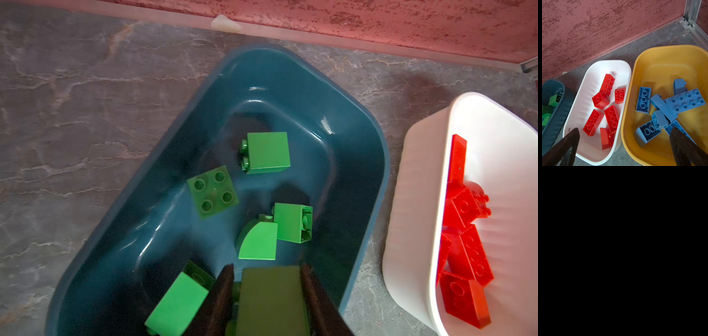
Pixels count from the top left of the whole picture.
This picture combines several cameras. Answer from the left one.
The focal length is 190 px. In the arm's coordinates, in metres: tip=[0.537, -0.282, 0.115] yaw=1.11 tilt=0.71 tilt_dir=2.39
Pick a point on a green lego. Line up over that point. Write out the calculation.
Green lego: pixel (272, 297)
Going straight down, the gripper lands at: (265, 275)
Gap right in the picture ≈ -0.001 m
Gap up in the picture ≈ -0.003 m
Picture right, in the arm's axes = (cos(yaw), sin(yaw)) = (cos(1.11), sin(1.11)) = (0.445, 0.896)
Picture up, in the arm's axes = (-sin(yaw), cos(yaw)) = (-0.896, 0.445)
Move = gap right * picture right + gap up * picture up = -0.001 * (0.445, 0.896) + (-0.003) * (-0.896, 0.445) = (0.002, -0.002) m
Goal = tip + move = (0.537, -0.282) + (0.002, -0.002) = (0.539, -0.284) m
Distance to move = sqrt(0.002^2 + (-0.002)^2) = 0.003 m
Already lined up (within 0.02 m)? 0.003 < 0.02, so yes
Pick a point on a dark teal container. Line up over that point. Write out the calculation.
Dark teal container: pixel (378, 151)
Going straight down, the gripper lands at: (265, 275)
Gap right in the picture ≈ 0.114 m
Gap up in the picture ≈ 0.077 m
Picture right, in the arm's axes = (cos(yaw), sin(yaw)) = (cos(1.11), sin(1.11)) = (0.445, 0.896)
Picture up, in the arm's axes = (-sin(yaw), cos(yaw)) = (-0.896, 0.445)
Move = gap right * picture right + gap up * picture up = 0.114 * (0.445, 0.896) + 0.077 * (-0.896, 0.445) = (-0.018, 0.136) m
Goal = tip + move = (0.537, -0.282) + (-0.018, 0.136) = (0.519, -0.146) m
Distance to move = sqrt((-0.018)^2 + 0.136^2) = 0.137 m
Already lined up (within 0.02 m)? 0.137 >= 0.02, so no
